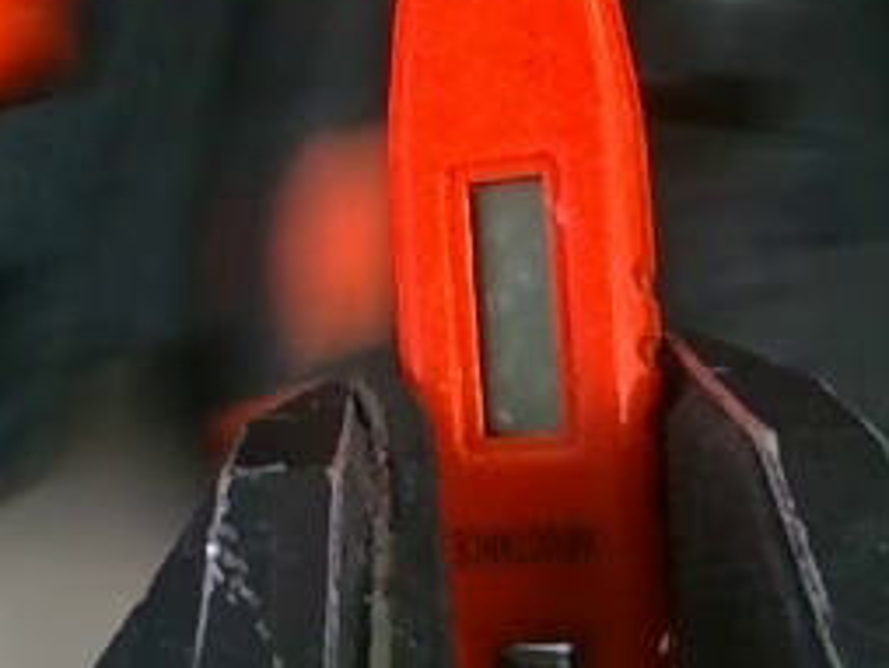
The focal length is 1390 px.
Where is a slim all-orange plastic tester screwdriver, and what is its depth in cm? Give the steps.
Pixel: (502, 201)
Edge pixels: (397, 263), (649, 246)
Size in the image = sqrt((649 - 397)**2 + (263 - 246)**2) = 253 px
True size ~ 1.7 cm
Depth = focal length * true size / size in the image = 1390 * 1.7 / 253 = 9.3 cm
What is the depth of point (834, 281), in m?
0.195
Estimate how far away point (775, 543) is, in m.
0.069
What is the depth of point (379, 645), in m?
0.067
